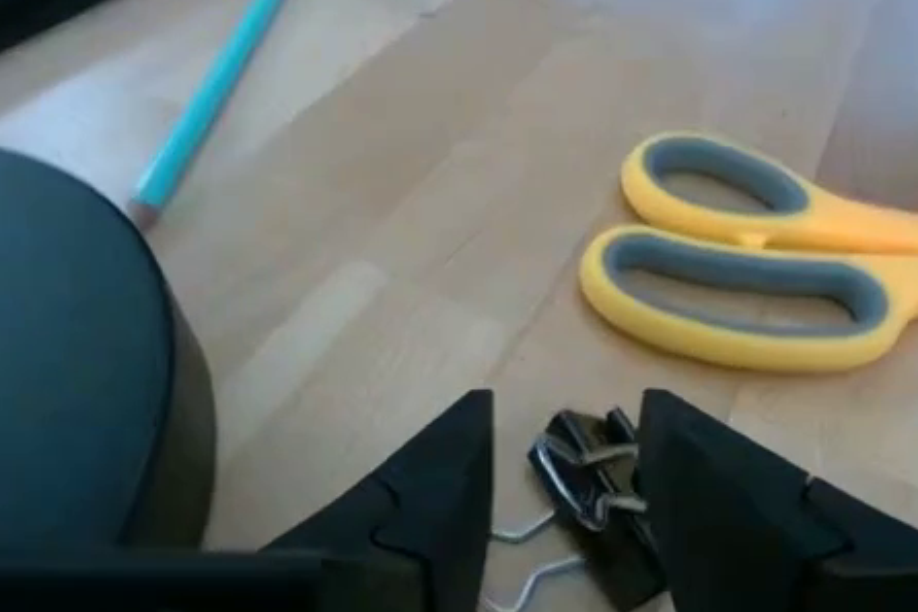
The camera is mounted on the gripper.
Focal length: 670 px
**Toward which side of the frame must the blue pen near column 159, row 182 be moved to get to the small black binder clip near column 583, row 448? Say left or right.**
right

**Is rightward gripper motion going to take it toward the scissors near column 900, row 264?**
yes

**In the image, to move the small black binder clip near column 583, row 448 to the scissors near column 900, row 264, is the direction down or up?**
up

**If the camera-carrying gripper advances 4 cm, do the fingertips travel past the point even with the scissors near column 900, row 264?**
no

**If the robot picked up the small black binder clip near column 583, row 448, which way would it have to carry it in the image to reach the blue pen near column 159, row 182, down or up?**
up

